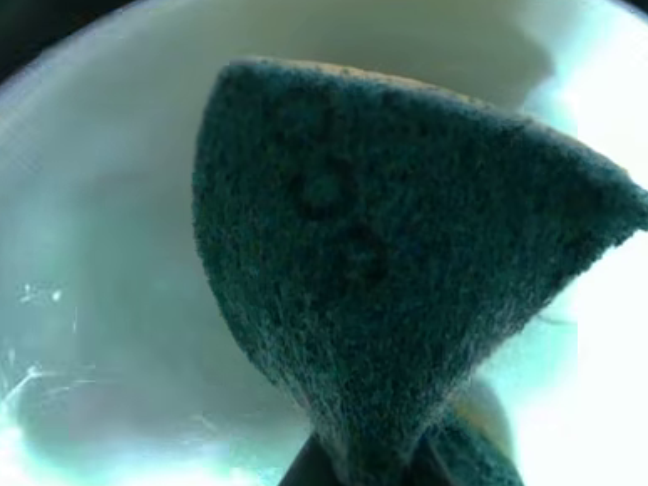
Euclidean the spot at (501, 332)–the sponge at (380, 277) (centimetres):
1.9
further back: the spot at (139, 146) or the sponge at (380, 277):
spot at (139, 146)
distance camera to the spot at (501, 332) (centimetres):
7.6
